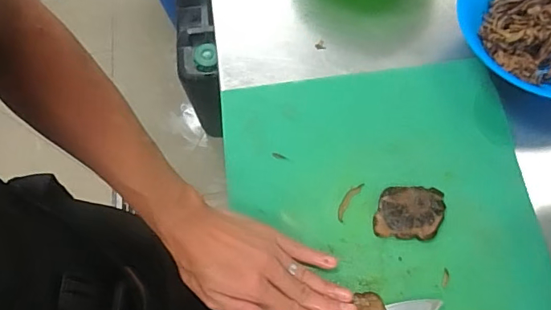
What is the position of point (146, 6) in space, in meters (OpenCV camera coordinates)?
(-0.471, -0.541, 1.681)

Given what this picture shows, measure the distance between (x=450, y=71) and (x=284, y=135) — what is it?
0.204 metres

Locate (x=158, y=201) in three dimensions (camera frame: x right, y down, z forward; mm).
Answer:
(-108, 43, 427)

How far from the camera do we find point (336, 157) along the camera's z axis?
50.1 centimetres

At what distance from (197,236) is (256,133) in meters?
0.144

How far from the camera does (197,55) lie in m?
1.151

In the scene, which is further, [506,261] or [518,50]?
[518,50]

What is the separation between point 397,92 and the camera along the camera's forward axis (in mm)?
524

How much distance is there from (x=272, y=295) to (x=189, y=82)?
0.873 m

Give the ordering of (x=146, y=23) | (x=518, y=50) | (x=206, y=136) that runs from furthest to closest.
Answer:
1. (x=146, y=23)
2. (x=206, y=136)
3. (x=518, y=50)

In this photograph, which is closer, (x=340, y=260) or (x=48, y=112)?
(x=48, y=112)

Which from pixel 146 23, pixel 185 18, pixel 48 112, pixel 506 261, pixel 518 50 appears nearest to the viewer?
pixel 48 112

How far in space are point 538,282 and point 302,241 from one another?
0.227 m

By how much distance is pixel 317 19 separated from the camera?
59.1 centimetres

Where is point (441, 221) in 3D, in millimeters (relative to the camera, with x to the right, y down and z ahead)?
(166, 66, 460)

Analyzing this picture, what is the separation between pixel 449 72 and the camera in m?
0.528

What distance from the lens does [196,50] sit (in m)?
1.153

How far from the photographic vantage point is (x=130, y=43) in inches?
66.31

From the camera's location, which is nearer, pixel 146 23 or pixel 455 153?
pixel 455 153

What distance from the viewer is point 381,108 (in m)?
0.517

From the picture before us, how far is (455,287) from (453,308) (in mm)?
20

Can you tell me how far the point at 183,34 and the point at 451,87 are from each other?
0.821m

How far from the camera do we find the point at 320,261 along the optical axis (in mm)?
446
